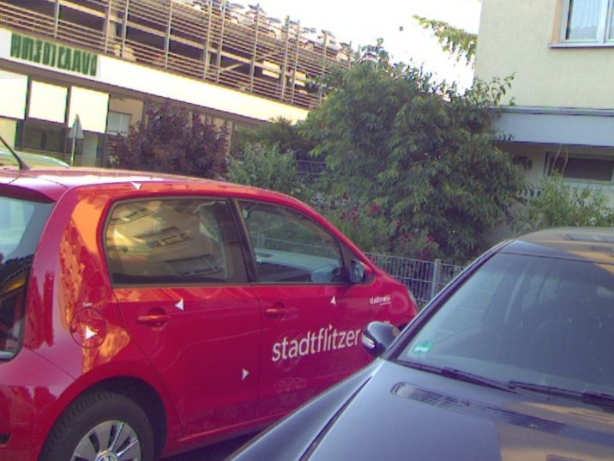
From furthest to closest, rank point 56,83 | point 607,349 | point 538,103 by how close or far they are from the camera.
point 56,83 → point 538,103 → point 607,349

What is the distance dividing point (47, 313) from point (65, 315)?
7cm

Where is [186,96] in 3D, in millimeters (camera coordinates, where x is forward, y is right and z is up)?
(35699, -4949, 5351)

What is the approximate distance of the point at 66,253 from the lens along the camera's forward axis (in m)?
3.49

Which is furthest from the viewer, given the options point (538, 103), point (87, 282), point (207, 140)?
point (207, 140)

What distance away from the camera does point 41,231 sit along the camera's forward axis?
3.46 metres

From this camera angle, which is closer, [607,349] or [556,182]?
[607,349]

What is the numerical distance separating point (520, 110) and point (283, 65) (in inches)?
1115

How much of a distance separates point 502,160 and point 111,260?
9.27m

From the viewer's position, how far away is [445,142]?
12.1 m

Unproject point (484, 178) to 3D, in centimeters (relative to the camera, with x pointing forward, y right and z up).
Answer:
(1247, 266, 73)

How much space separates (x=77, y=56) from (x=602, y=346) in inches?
1175

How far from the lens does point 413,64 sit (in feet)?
41.5

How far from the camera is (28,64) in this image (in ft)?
97.9

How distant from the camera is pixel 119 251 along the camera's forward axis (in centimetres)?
363

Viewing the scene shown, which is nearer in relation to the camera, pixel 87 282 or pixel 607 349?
pixel 87 282

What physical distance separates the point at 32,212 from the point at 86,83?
96.3 feet

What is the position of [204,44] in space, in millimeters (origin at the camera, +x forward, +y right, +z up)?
(36985, -4353, 7701)

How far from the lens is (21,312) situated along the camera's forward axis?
11.5ft

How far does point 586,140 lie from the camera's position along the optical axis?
1181 cm

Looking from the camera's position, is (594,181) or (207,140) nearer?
(594,181)

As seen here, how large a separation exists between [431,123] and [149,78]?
23548mm

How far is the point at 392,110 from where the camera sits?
41.5 ft
